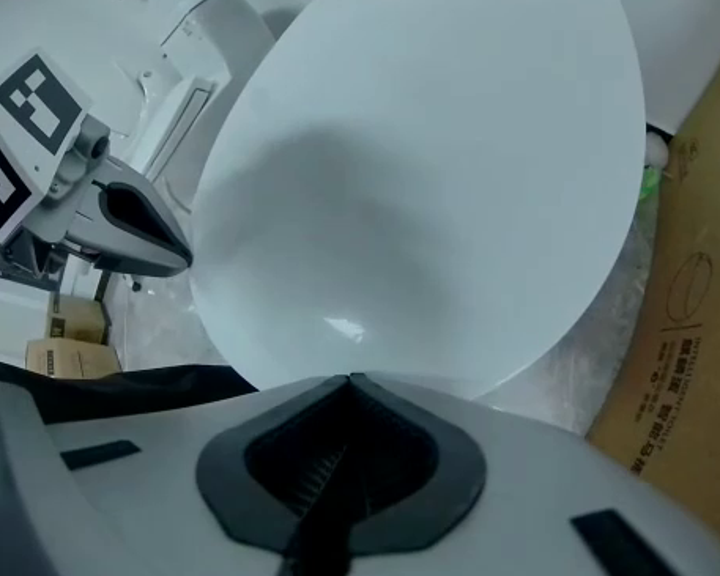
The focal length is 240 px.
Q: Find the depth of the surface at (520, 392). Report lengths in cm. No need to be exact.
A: 46cm
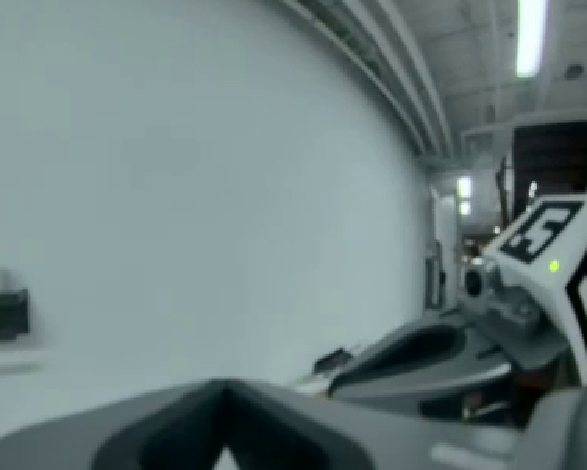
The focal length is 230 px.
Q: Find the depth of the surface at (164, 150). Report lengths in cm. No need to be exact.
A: 54cm
